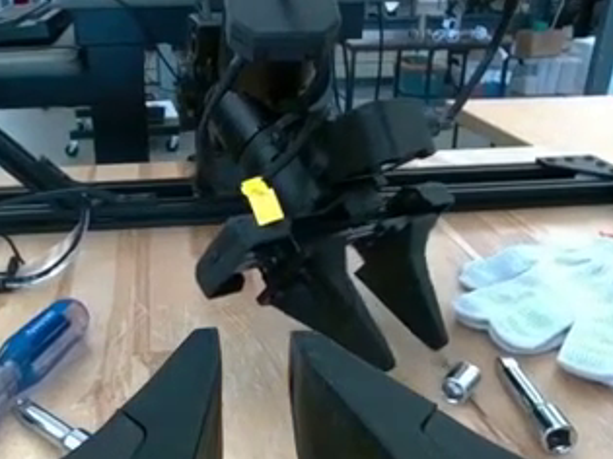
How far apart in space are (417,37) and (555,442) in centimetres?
250.0

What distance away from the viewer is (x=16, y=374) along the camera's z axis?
0.314m

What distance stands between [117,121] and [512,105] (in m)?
0.663

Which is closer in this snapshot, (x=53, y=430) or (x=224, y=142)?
(x=53, y=430)

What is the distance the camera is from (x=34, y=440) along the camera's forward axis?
0.976ft

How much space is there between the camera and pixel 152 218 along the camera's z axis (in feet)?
1.790

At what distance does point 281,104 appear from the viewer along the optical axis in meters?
0.381

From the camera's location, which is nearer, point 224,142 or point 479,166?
point 224,142

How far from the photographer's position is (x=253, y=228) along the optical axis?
31.8 cm

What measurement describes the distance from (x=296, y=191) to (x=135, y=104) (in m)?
0.573

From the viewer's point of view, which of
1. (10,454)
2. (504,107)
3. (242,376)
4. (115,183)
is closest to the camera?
(10,454)

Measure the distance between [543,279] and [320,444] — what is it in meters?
0.405

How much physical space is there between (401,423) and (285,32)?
28.6 centimetres

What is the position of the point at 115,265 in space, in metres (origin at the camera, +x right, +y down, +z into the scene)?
(-0.149, 0.028, 0.476)

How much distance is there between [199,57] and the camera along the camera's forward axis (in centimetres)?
41.5

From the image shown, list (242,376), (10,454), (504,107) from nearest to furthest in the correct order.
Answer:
(10,454), (242,376), (504,107)

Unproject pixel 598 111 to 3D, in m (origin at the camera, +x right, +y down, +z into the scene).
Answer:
(0.445, -0.182, 1.073)

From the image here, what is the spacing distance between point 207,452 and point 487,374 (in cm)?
33.6

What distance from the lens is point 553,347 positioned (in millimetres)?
407

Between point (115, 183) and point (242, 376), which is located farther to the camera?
point (115, 183)

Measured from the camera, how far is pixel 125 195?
0.555 m

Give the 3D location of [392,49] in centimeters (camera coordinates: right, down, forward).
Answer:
(32.5, -71.4, 262.3)

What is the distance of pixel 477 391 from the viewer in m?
0.365
